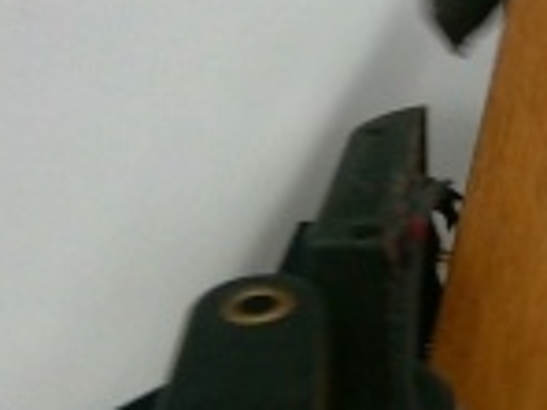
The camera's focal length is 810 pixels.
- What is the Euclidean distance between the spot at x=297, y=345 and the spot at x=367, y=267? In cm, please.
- Somewhere around 1 cm.
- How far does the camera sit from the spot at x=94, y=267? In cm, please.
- Approximately 29 cm.
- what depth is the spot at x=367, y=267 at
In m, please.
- 0.08 m.
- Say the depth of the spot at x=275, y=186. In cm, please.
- It's about 30 cm away.
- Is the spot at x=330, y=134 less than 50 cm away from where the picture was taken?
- yep
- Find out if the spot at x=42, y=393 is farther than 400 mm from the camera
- nope
